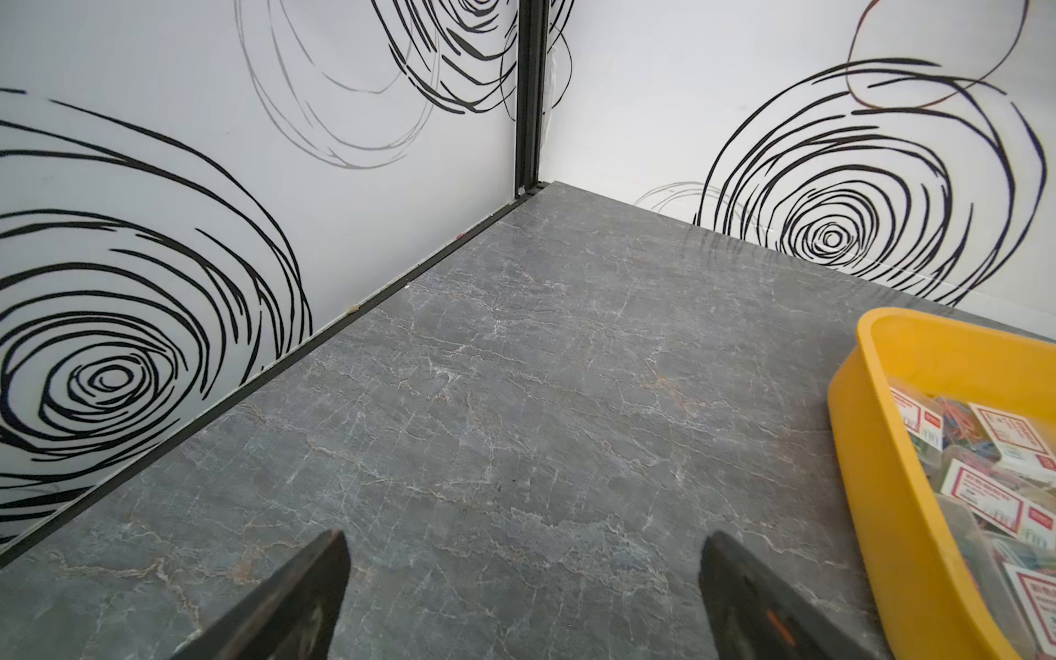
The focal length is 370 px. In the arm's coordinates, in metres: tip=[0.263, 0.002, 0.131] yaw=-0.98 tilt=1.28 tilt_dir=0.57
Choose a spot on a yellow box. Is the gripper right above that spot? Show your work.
Yellow box: pixel (911, 589)
Where the gripper would land: (503, 641)
Gap right in the picture ≈ 0.193 m
Gap up in the picture ≈ 0.014 m
Picture right, in the arm's axes = (cos(yaw), sin(yaw)) = (cos(-0.98), sin(-0.98)) = (0.557, -0.830)
Picture up, in the arm's axes = (-sin(yaw), cos(yaw)) = (0.830, 0.557)
Move = gap right * picture right + gap up * picture up = 0.193 * (0.557, -0.830) + 0.014 * (0.830, 0.557) = (0.119, -0.152) m
Goal = tip + move = (0.263, 0.002) + (0.119, -0.152) = (0.382, -0.150) m
Distance to move = sqrt(0.119^2 + (-0.152)^2) = 0.193 m
Lined up (within 0.02 m)? 0.193 >= 0.02, so no
